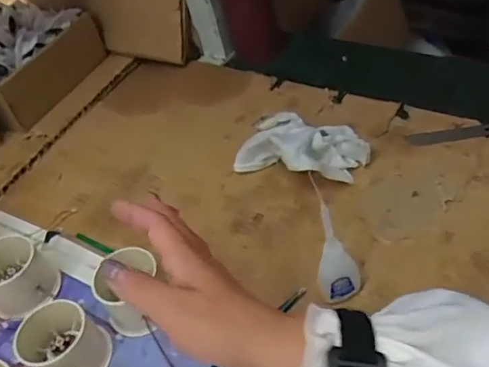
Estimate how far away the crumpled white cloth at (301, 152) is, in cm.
52.8
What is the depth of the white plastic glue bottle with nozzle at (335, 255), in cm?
38.9
